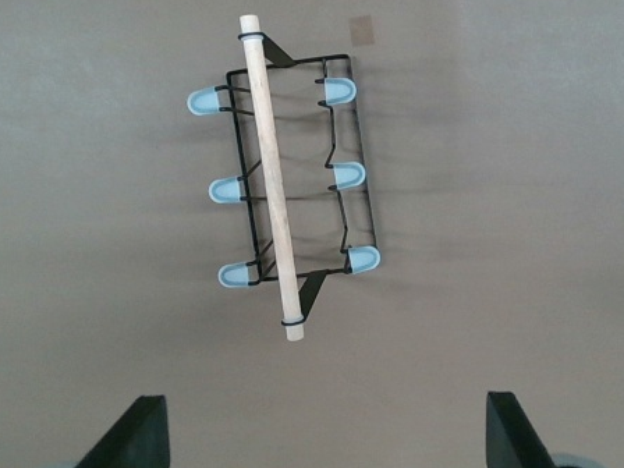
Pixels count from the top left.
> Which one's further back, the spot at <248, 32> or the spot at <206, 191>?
The spot at <206, 191>
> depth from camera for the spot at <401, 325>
60.1 cm
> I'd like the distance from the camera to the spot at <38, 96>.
60.7 cm
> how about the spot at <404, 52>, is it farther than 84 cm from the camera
No
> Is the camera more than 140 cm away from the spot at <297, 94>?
No
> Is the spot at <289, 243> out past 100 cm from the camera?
No
